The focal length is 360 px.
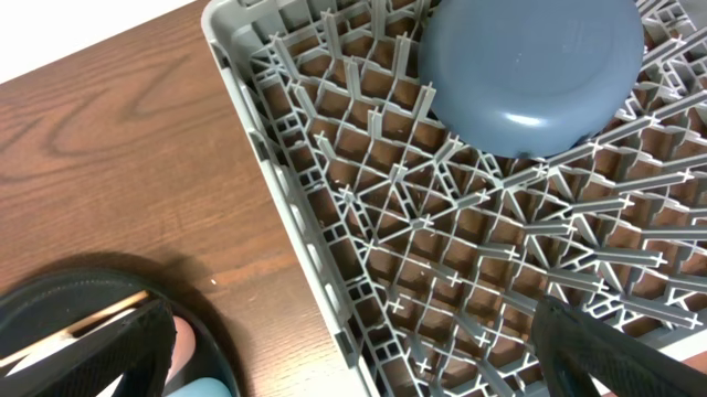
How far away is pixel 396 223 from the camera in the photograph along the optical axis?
1.272ft

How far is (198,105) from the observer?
0.426m

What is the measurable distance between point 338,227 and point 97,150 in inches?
12.14

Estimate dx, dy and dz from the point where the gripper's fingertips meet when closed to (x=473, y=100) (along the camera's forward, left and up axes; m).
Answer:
(0.216, -0.107, 0.118)

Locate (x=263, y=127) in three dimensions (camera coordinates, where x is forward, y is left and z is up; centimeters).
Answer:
(35.4, 8.6, 6.9)

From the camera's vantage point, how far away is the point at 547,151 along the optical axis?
1.088 ft

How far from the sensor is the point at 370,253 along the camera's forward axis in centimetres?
38.8

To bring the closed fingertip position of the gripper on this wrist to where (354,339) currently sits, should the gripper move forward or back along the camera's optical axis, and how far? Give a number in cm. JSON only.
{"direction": "forward", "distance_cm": 22.4}

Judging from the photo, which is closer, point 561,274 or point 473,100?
point 473,100

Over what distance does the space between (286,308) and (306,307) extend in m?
0.022

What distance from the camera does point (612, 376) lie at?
6.6 cm

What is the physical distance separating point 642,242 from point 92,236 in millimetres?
607

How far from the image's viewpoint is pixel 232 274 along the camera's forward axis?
15.89 inches

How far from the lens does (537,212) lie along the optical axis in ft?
1.238

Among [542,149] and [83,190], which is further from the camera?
[83,190]

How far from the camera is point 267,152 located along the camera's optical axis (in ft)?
1.045

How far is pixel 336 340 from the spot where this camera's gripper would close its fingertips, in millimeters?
216

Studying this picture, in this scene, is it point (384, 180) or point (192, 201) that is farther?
point (192, 201)

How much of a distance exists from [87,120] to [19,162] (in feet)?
0.321

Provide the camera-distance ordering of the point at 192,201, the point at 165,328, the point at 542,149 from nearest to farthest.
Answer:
the point at 165,328, the point at 542,149, the point at 192,201

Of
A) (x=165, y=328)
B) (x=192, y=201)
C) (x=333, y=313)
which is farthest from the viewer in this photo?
(x=192, y=201)

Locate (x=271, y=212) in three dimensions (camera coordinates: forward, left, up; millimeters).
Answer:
(408, 90, -18)

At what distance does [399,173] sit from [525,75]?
0.483 ft

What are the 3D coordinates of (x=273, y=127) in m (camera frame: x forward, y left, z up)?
(0.397, 0.085, 0.077)

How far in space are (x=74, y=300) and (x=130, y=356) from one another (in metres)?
0.434

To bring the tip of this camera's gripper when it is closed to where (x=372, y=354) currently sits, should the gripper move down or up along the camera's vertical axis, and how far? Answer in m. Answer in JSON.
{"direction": "down", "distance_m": 0.127}

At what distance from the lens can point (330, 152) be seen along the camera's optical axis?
38.8 centimetres
